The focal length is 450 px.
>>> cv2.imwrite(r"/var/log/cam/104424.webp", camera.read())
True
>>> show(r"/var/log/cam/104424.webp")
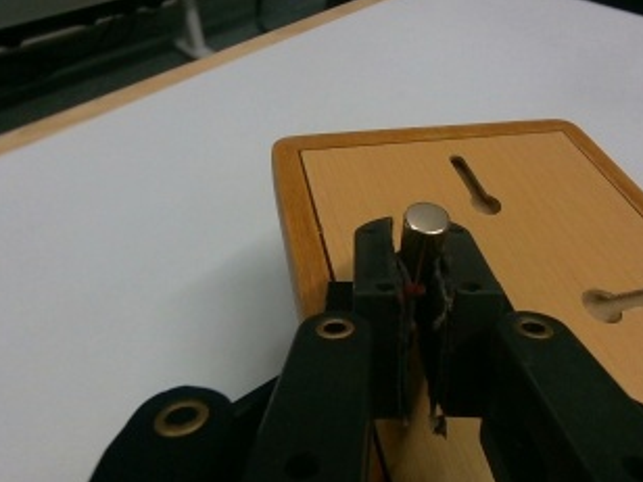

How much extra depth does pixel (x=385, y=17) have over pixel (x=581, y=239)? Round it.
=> 29 centimetres farther.
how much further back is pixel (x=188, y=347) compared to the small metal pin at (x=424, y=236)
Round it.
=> The gap is 10 centimetres.
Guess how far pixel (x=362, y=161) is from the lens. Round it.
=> Its depth is about 15 centimetres.
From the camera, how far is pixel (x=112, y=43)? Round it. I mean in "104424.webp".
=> 196 centimetres or so.
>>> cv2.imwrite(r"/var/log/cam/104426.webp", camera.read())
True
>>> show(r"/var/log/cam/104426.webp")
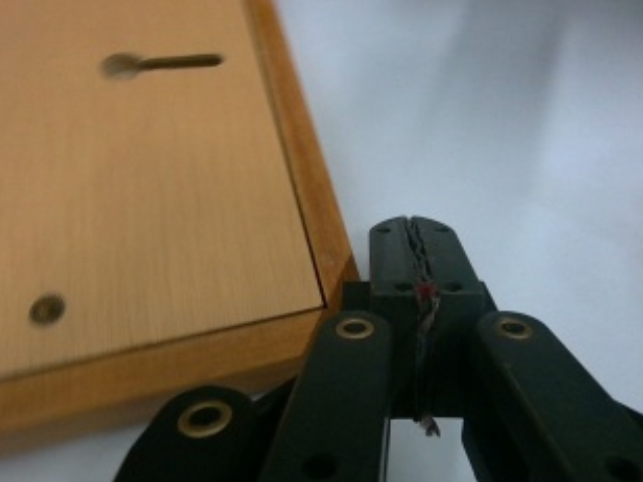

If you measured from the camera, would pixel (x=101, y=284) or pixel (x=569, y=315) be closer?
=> Closer: pixel (x=101, y=284)
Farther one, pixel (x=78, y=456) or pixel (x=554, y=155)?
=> It's pixel (x=554, y=155).
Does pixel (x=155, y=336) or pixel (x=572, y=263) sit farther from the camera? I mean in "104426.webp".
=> I think pixel (x=572, y=263).
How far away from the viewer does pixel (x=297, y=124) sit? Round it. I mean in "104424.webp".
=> About 30 centimetres.
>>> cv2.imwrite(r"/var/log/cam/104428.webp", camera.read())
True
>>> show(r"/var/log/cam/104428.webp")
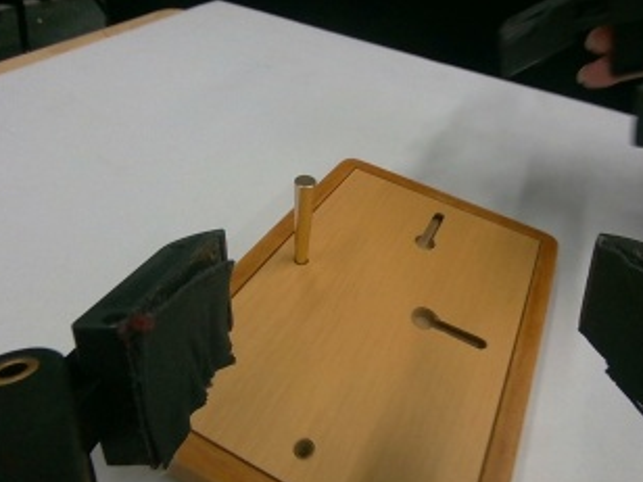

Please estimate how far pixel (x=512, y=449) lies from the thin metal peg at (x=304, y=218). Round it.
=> I get 11 centimetres.
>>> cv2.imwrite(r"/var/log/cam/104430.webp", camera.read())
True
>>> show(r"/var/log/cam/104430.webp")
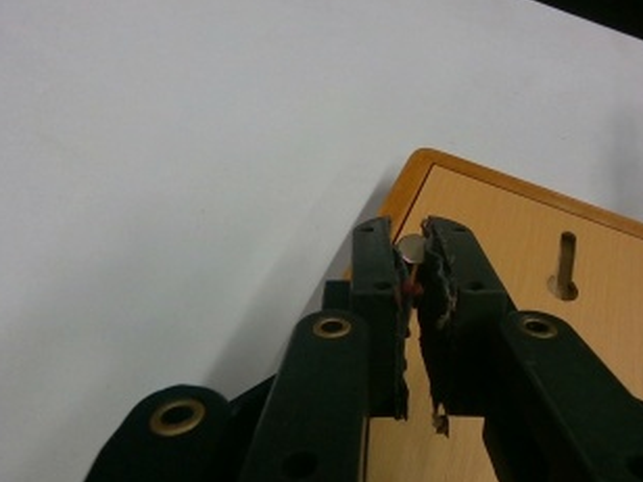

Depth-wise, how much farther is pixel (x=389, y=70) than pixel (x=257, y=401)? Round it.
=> Close to 17 centimetres.
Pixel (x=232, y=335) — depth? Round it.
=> Pixel (x=232, y=335) sits about 14 centimetres away.
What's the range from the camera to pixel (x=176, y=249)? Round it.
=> I'd estimate 16 centimetres.
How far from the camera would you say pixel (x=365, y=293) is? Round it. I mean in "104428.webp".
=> Its depth is about 18 centimetres.
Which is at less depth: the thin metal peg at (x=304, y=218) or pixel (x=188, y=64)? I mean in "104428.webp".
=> Closer: the thin metal peg at (x=304, y=218)
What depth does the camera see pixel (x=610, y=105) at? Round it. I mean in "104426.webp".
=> Roughly 16 centimetres from the viewpoint.
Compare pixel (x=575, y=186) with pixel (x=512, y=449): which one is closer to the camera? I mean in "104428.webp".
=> That's pixel (x=512, y=449).
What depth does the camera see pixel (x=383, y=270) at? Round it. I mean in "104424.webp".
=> Roughly 8 centimetres from the viewpoint.
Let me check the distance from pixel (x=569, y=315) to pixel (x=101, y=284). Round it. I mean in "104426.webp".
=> It's about 11 centimetres.
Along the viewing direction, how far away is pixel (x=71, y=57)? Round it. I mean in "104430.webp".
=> It's 21 centimetres away.
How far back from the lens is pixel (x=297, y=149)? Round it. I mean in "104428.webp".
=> Roughly 30 centimetres from the viewpoint.
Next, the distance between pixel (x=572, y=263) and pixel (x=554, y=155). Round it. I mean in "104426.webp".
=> 4 centimetres
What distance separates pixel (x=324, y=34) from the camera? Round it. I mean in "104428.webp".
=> Close to 46 centimetres.
